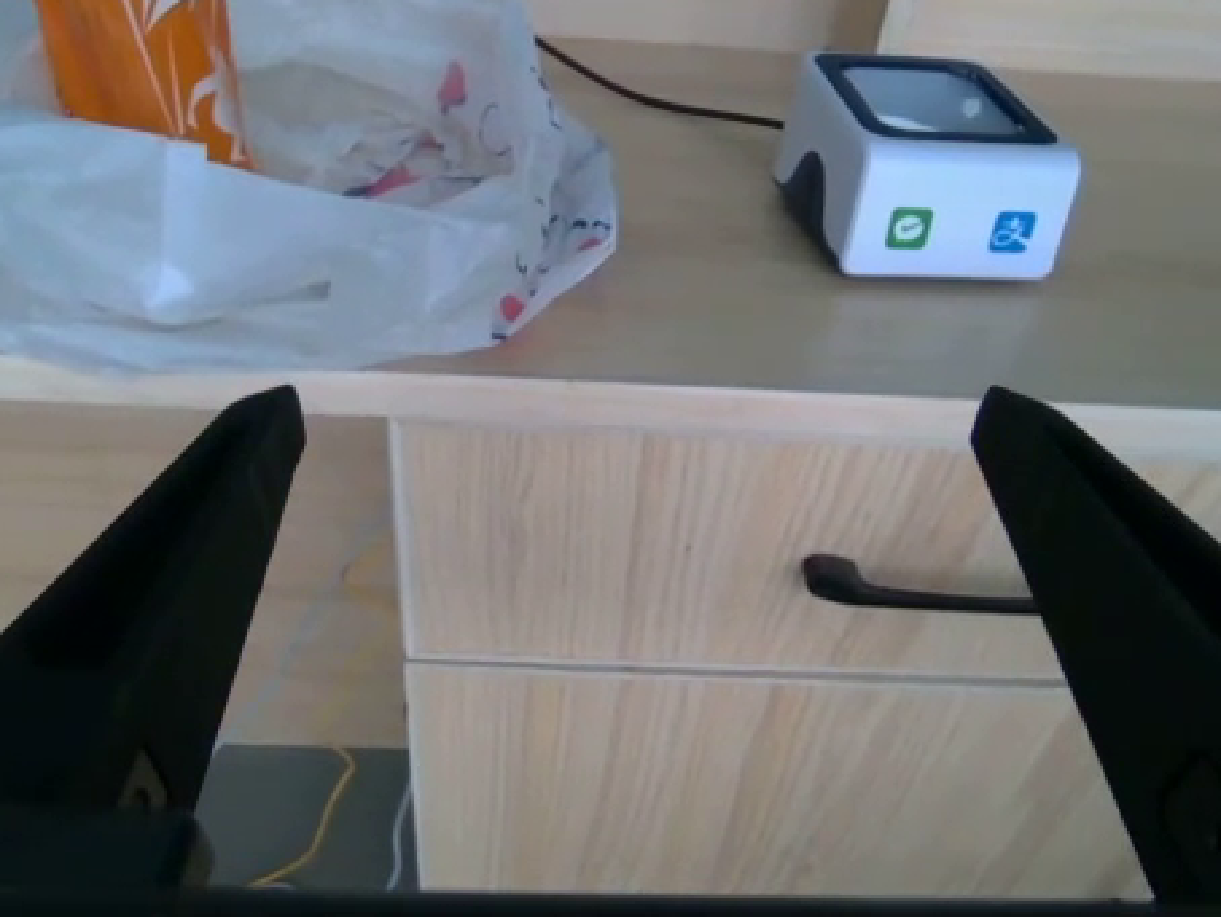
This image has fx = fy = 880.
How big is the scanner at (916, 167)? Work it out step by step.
Real size ≈ 13.2 cm
Edge pixels: (778, 161), (1079, 176)
Apparent size = √((1079 - 778)² + (176 - 161)²) = 301 px
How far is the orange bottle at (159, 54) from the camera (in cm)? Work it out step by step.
Real size ≈ 5.7 cm
Edge pixels: (53, 72), (228, 44)
Apparent size = √((228 - 53)² + (72 - 44)²) = 177 px
Distance = focal length · real size / apparent size = 880 · 5.7 / 177 = 28.3 cm
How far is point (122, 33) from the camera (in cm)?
27.9
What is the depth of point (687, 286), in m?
0.350
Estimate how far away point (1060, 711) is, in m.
0.408
